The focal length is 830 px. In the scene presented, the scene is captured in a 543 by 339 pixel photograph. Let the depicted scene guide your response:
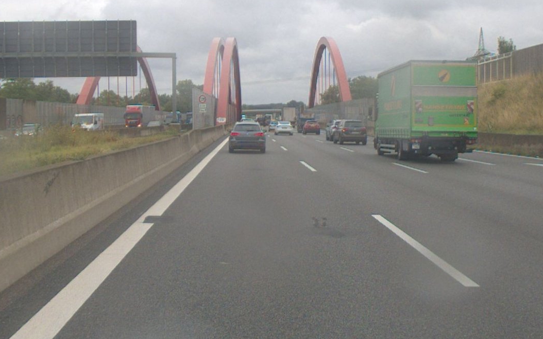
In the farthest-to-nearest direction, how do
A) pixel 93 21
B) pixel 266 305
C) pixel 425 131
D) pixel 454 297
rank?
pixel 93 21
pixel 425 131
pixel 454 297
pixel 266 305

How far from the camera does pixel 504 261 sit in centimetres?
951

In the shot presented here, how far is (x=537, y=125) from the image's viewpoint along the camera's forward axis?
161 feet

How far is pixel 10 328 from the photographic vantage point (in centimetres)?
617

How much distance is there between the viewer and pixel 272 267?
8.86 meters

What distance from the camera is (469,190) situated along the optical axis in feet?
62.7

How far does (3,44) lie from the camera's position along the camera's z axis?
250ft

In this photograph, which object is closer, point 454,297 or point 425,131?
point 454,297

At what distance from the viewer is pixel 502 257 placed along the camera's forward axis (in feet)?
31.9

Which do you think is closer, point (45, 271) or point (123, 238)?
point (45, 271)

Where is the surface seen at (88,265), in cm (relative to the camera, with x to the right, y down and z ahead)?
(-193, 96, 880)

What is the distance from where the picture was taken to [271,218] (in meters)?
13.3

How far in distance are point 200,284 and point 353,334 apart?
221 centimetres

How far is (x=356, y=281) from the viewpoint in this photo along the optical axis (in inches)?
323

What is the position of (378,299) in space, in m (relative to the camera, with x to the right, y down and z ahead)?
(0.95, 1.09, 7.40)

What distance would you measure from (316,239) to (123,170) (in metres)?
5.41

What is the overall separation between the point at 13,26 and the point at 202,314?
244 ft

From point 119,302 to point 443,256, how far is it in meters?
4.19

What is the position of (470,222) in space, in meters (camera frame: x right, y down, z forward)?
(3.09, 0.78, 13.04)

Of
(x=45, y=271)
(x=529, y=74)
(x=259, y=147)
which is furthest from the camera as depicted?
(x=529, y=74)

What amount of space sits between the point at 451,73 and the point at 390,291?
23939 millimetres

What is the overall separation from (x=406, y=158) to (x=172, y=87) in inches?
1791

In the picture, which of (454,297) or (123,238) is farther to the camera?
(123,238)
